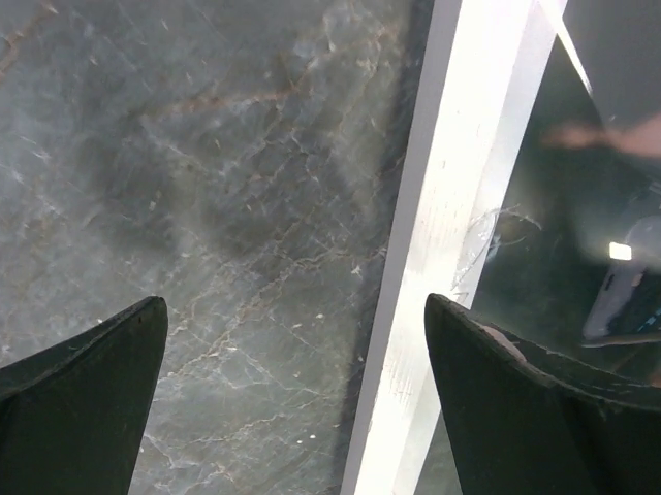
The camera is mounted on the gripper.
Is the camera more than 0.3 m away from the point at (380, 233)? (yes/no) No.
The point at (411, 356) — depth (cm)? About 20.1 cm.
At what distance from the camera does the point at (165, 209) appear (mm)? About 156 mm.
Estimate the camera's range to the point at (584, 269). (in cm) About 19.2 cm.
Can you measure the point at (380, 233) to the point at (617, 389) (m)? About 0.108 m.
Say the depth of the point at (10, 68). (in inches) About 5.0 in.
